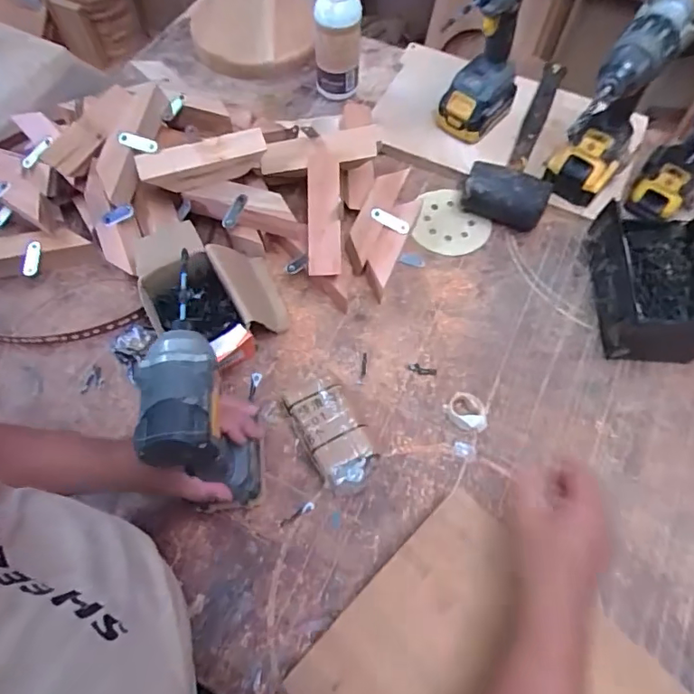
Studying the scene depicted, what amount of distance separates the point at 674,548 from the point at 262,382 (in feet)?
1.644

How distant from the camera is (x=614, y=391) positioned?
0.638 metres

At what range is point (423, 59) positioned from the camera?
2.777 feet

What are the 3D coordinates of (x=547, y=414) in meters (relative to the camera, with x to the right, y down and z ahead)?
(0.244, 0.082, 0.627)

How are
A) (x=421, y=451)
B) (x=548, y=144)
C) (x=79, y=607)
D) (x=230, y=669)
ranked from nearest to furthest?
(x=79, y=607) → (x=230, y=669) → (x=421, y=451) → (x=548, y=144)

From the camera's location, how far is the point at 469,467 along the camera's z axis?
59.6 cm

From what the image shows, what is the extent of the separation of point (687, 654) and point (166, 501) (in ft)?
1.845

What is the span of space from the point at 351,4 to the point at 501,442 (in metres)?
0.623

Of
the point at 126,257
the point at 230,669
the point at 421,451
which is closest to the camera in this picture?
the point at 230,669

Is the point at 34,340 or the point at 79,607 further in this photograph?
the point at 34,340

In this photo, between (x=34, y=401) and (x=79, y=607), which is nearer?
(x=79, y=607)

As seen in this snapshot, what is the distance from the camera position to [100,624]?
0.869 ft

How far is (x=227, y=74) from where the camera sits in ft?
2.855

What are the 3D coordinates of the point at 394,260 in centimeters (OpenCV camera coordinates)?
(6.2, -11.4, 67.6)

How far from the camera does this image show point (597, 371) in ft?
2.132

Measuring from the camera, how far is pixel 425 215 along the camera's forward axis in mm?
750

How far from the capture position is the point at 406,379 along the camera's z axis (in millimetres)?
641

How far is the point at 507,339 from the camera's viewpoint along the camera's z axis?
667 mm

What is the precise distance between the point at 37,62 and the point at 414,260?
722 millimetres

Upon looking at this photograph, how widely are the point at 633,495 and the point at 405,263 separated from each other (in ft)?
1.303

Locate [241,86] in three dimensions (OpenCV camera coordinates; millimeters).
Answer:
(-177, -439, 866)

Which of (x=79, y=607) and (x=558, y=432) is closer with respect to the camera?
(x=79, y=607)

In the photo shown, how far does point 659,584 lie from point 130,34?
2141 mm
